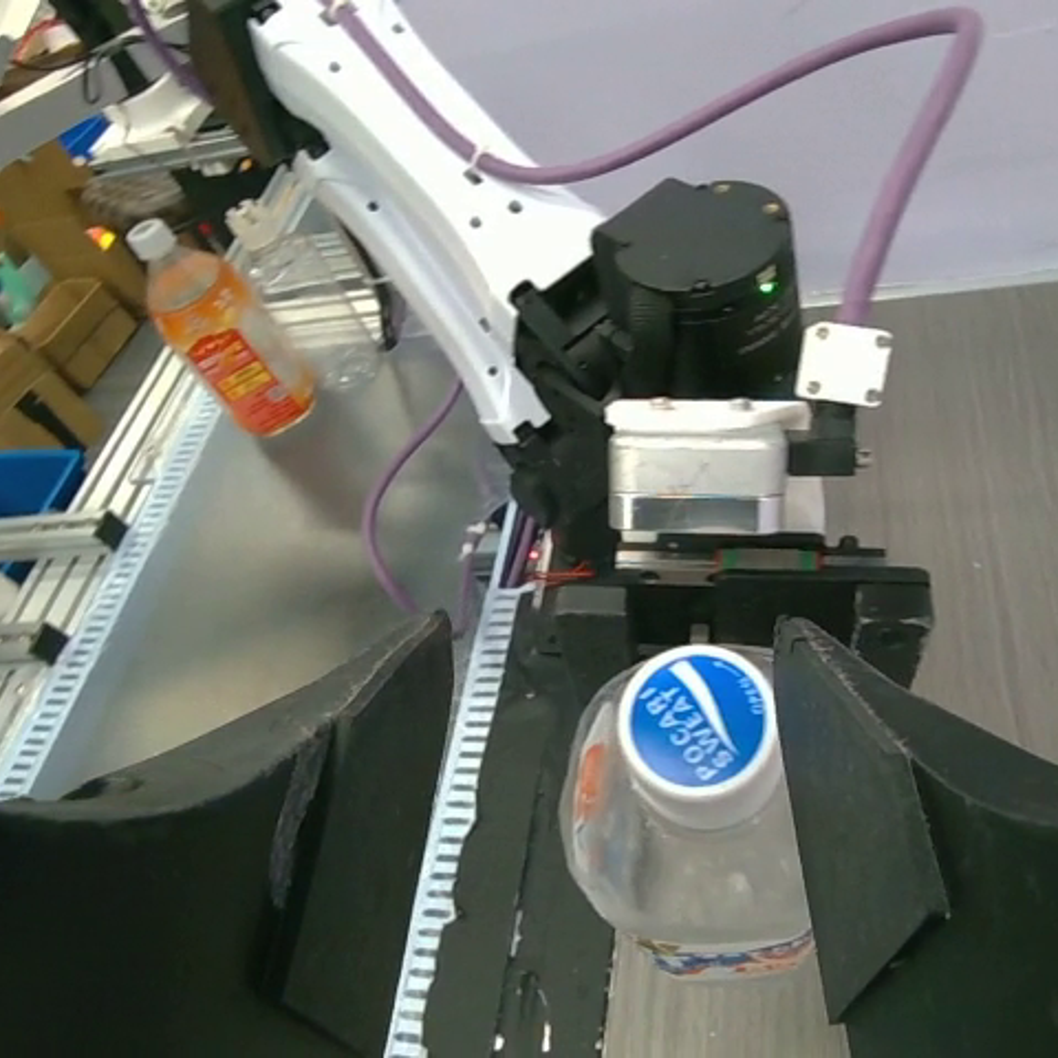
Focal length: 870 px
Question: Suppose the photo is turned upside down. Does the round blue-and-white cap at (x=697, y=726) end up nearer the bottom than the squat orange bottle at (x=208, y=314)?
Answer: No

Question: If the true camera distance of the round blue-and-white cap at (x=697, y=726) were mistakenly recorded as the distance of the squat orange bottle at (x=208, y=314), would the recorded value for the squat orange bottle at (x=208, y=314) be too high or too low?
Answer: Too low

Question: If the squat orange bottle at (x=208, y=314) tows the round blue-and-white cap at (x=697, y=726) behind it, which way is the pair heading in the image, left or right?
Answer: Left

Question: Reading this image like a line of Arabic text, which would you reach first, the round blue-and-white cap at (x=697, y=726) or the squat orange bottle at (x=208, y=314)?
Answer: The round blue-and-white cap

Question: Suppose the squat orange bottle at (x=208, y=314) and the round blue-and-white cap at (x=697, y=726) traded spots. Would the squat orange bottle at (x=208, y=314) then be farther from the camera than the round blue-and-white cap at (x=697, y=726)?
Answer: No

